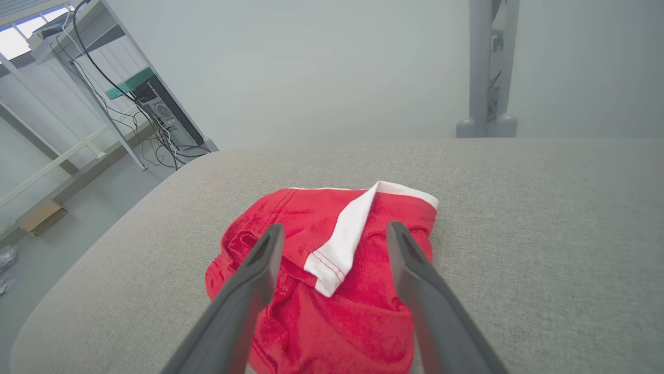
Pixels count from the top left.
Operator: Please compare the surface at [105, 303] and the surface at [344, 215] and say which is nearer to the camera.
Robot: surface at [344, 215]
Operator: Please compare the surface at [254, 51] and the surface at [460, 204] and say which is nearer to the camera.
Robot: surface at [460, 204]
Operator: Please compare the surface at [91, 118] and the surface at [489, 152] and say which is nearer to the camera.
Robot: surface at [489, 152]
Operator: Depth to the surface at [243, 347], please. Report lengths in centimeters. Number only.
Robot: 6.7
Operator: how far between the surface at [105, 303] and the surface at [489, 152]
Report lengths in centimeters. Number only.
Robot: 48.5
